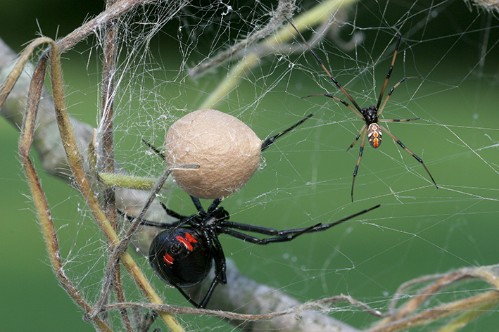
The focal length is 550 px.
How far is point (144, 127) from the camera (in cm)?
6.7
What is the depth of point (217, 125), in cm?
5.4
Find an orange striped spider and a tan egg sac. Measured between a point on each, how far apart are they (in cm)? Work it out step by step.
Orange striped spider: pixel (369, 112), depth ≈ 7.2 cm
Tan egg sac: pixel (212, 153), depth ≈ 5.3 cm
Offset across the image ≈ 2.0 cm
Depth offset = 7.2 − 5.3 = 1.9 cm
Straight-line distance = √(offset across the image² + depth offset²) = √(2.0² + 1.9²) = 2.8 cm
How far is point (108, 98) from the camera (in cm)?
5.6
